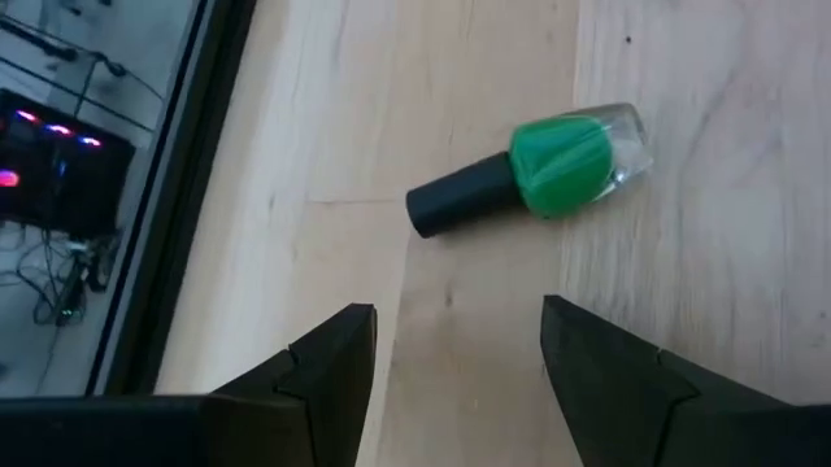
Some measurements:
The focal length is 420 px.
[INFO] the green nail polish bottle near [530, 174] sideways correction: 0.017 meters to the right
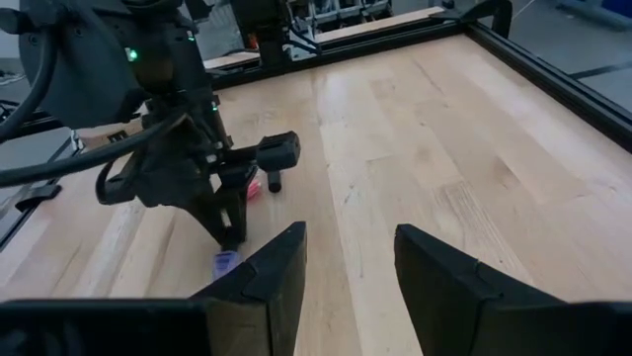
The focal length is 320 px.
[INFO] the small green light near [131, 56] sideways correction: 0.123 meters to the left
